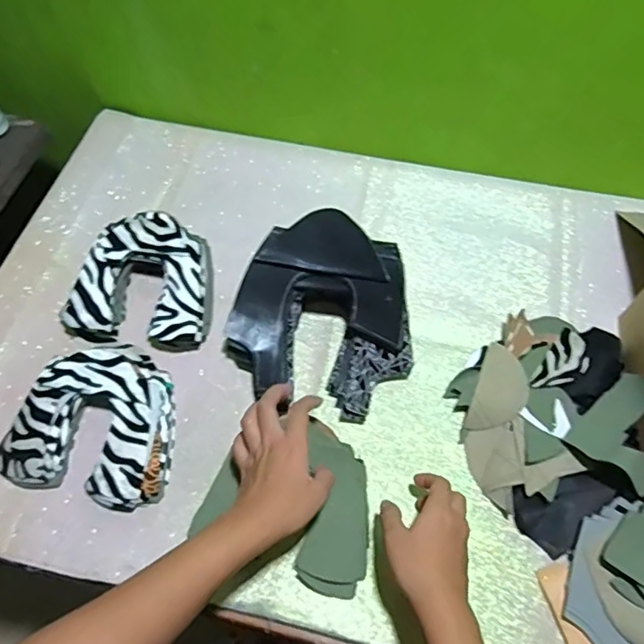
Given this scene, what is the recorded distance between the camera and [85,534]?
0.538m

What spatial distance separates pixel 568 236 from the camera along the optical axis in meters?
0.712

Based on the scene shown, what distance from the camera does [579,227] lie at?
71.7 centimetres

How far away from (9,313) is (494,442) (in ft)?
1.894

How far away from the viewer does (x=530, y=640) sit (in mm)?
495

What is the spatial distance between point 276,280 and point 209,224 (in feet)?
0.682

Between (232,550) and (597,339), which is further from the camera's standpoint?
(597,339)

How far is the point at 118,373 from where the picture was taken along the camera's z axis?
1.889 feet

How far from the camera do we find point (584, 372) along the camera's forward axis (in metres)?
0.583

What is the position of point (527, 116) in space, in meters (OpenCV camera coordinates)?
(0.266, -0.265, 0.712)

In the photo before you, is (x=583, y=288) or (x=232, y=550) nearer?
(x=232, y=550)

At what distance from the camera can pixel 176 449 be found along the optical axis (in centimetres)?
58.2

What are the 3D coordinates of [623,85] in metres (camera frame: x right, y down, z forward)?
(0.355, -0.279, 0.651)

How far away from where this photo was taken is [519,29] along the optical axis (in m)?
0.640

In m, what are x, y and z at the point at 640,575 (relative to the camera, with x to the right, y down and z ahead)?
(0.277, 0.221, 0.480)

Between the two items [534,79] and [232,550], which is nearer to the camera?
[232,550]

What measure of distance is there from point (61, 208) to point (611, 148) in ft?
2.344

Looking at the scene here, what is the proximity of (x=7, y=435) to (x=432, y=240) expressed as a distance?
53.9cm

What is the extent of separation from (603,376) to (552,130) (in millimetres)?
329

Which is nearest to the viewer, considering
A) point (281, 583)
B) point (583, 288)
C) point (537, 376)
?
point (281, 583)

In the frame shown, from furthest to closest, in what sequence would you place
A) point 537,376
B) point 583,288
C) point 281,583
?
point 583,288, point 537,376, point 281,583

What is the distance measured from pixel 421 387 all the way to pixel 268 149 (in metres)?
0.412

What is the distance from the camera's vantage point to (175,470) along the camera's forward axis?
0.576 metres
